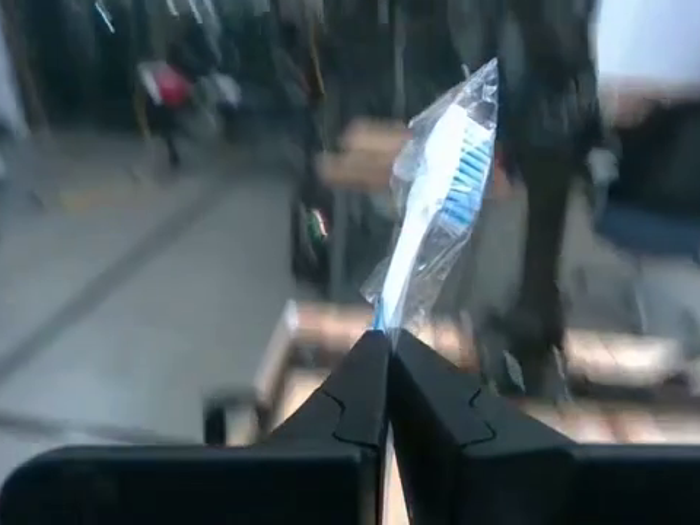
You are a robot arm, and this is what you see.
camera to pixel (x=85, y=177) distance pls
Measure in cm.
410.5 cm from the camera.

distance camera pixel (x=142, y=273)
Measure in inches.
About 106.3 in from the camera.

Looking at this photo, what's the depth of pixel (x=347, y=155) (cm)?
About 201.6 cm.

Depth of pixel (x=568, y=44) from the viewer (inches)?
About 18.5 in.

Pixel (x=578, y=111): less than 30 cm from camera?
Nope.

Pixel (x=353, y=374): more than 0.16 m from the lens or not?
Nope.

